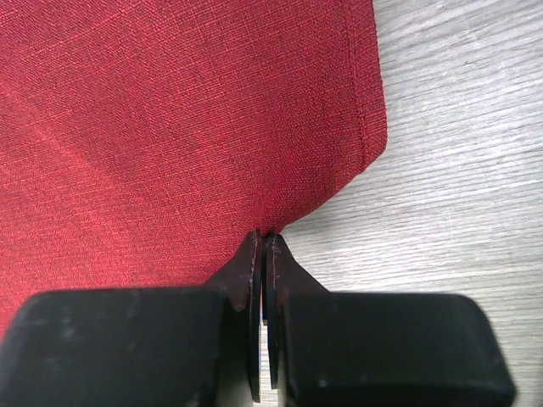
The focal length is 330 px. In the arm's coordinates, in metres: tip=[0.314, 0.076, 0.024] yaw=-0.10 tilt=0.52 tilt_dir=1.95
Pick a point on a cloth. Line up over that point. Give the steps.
Cloth: pixel (170, 127)
Spot straight below the gripper: (272, 231)
Offset right in the picture ≈ -0.047 m
Offset up in the picture ≈ 0.048 m
Picture right, in the arm's axes = (cos(yaw), sin(yaw)) = (cos(-0.10), sin(-0.10)) = (0.995, -0.100)
Picture up, in the arm's axes = (-sin(yaw), cos(yaw)) = (0.100, 0.995)
Move = offset right * picture right + offset up * picture up = -0.047 * (0.995, -0.100) + 0.048 * (0.100, 0.995) = (-0.042, 0.052) m
New position = tip + move = (0.314, 0.076) + (-0.042, 0.052) = (0.272, 0.128) m
Distance to move = sqrt((-0.042)^2 + 0.052^2) = 0.067 m
Already lined up (within 0.02 m)? 0.067 >= 0.02, so no
